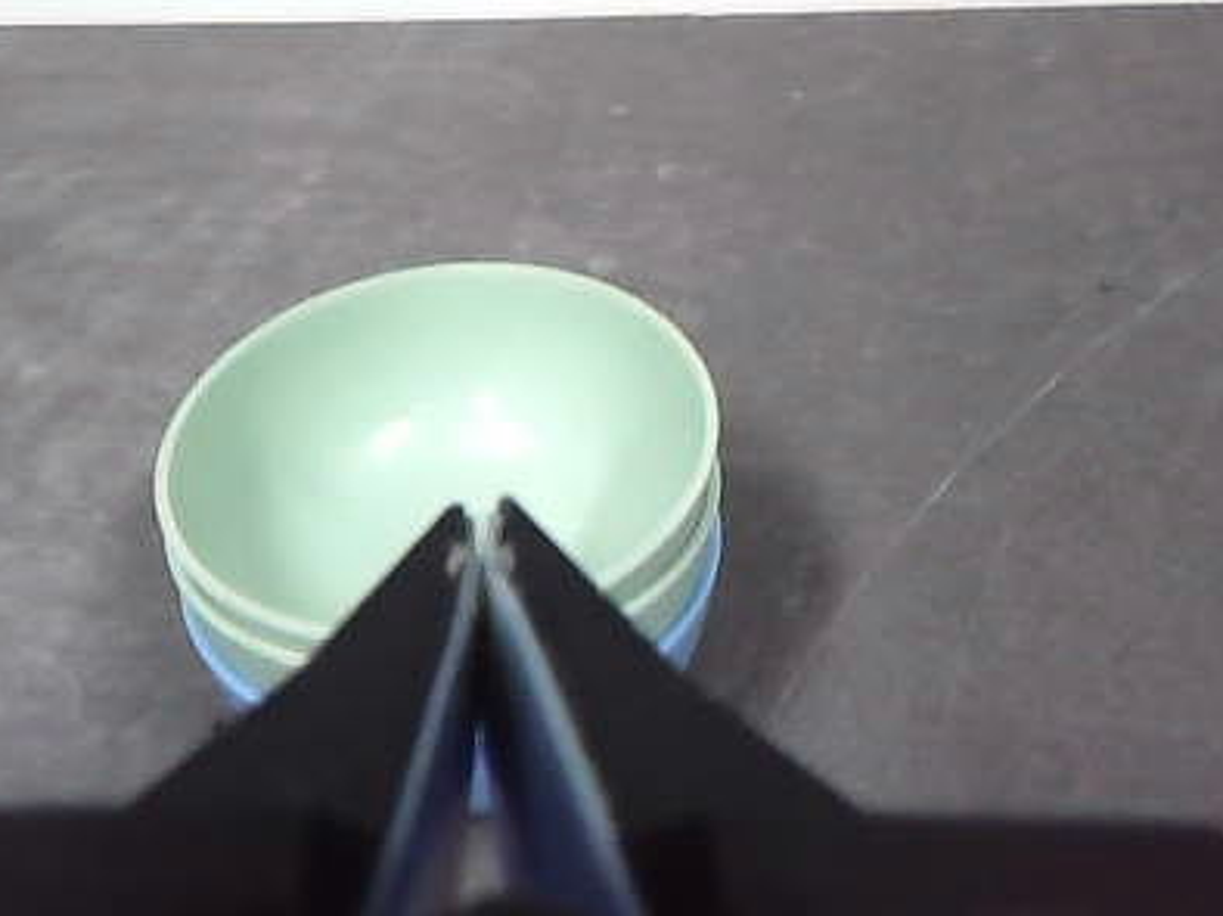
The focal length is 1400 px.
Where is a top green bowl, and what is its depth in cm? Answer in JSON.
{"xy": [433, 430], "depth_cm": 40.3}
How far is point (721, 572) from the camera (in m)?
0.41
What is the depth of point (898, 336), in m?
0.49
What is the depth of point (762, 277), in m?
0.54
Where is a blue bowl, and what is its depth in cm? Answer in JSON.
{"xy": [693, 610], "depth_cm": 32.0}
